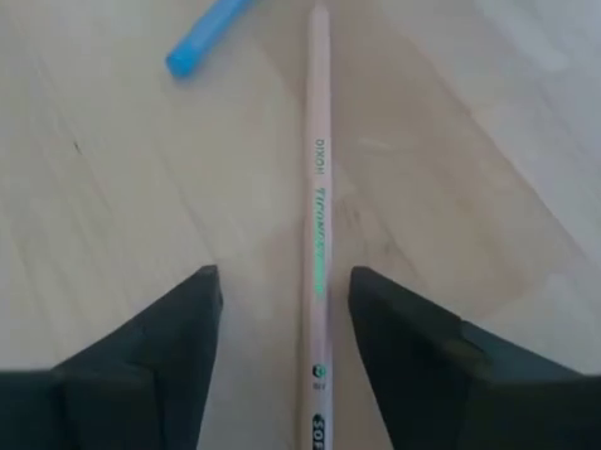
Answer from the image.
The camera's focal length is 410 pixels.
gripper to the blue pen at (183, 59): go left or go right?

Left.

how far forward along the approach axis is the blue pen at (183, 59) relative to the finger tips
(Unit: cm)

1.0 cm.

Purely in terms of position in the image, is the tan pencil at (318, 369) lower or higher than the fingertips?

Lower.

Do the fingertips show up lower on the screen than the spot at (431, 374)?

No.

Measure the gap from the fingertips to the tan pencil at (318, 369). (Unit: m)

0.028 m.

